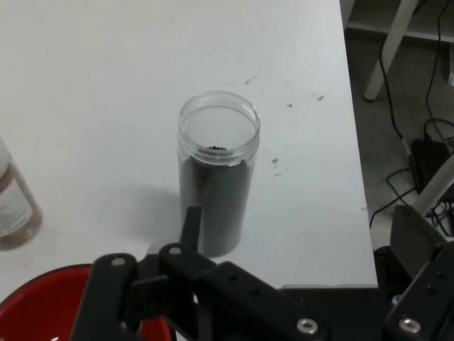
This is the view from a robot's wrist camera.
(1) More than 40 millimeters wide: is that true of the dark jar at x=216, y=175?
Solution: yes
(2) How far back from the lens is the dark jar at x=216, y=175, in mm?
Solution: Close to 327 millimeters.
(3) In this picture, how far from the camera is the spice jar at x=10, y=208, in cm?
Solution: 39.3 centimeters or so.
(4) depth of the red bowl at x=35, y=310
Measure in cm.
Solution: Roughly 36.0 centimeters.
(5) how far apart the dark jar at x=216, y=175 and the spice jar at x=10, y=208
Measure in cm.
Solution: Looks like 20.2 centimeters.
